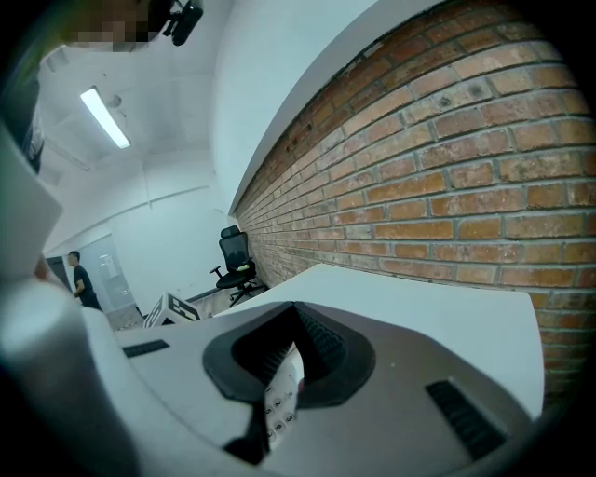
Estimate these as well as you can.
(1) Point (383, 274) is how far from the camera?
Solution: 0.445 m.
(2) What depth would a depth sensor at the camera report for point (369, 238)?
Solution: The depth is 0.458 m.
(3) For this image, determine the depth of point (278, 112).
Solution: About 0.424 m from the camera.
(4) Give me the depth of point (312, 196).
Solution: It's about 0.634 m away.
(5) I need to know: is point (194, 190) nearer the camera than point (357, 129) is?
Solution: no
